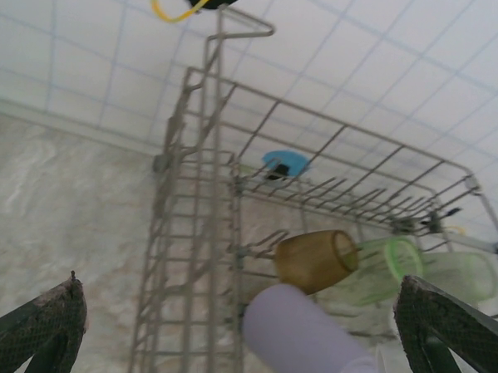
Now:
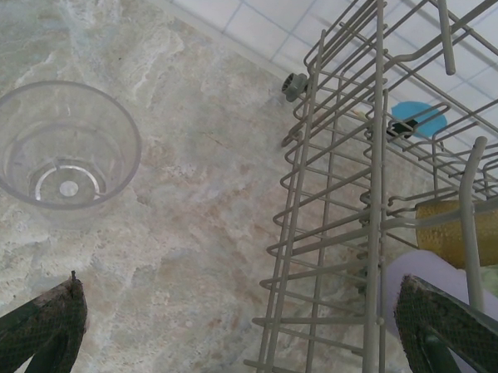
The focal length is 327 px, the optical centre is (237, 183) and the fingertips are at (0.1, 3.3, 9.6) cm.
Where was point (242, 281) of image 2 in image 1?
[126, 351]
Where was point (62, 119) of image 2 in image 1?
out of view
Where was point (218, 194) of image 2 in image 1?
[97, 277]
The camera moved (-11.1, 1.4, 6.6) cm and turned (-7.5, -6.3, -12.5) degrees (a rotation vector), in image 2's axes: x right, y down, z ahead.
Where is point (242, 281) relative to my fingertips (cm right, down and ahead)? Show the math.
Same point in image 1: (126, 351)
Lens distortion: small
With the camera's turn undone = (126, 351) rotated by (7.5, 6.3, 12.5) degrees = (143, 274)
Parallax in x = 143 - 242 = -99 px
Pixels from centre = 143 - 237 = -94 px
Depth = (focal length × move right - pixels from centre × move ahead) / parallax = (327 × (-11.1) - (-94) × 6.6) / (-99) = (-3629.7 - (-620.4)) / (-99) = -3009.3 / (-99) = 30.4 cm
Right of the camera = (x - centre x) × depth / focal length = (242 - 237) × 30.4 / 327 = 0.5 cm
Down from the camera = (y - centre y) × depth / focal length = (281 - 183) × 30.4 / 327 = 9.1 cm
From the fingertips = (right, down, depth) - fingertips = (0.5, 9.1, 30.4) - (0.1, 3.3, 9.6) = (0.4, 5.8, 20.8) cm
Between the fingers? no
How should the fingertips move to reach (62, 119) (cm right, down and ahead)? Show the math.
Same point in image 1: out of view, so can't triangulate
Depth ≈ 22.9 cm
Right of the camera ≈ -12.4 cm
Down from the camera ≈ -4.6 cm
From the fingertips = (right, down, depth) - fingertips = (-12.4, -4.6, 22.9) - (0.1, 3.3, 9.6) = (-12.5, -7.9, 13.3) cm
Between the fingers? no
